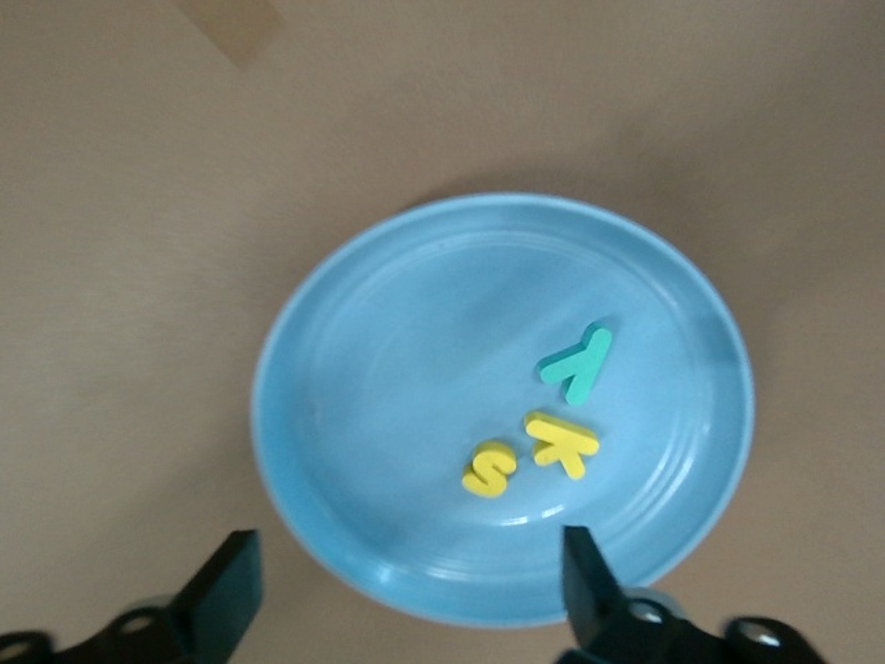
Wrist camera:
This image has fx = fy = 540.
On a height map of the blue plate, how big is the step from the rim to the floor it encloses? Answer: 0.020 metres
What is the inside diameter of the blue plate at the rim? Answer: 0.190 metres
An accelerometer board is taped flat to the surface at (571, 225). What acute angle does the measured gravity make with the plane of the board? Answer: 42°
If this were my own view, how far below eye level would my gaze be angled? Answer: 69°
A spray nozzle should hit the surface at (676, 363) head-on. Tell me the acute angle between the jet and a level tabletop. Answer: 76°
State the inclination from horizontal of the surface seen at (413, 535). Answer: 15°
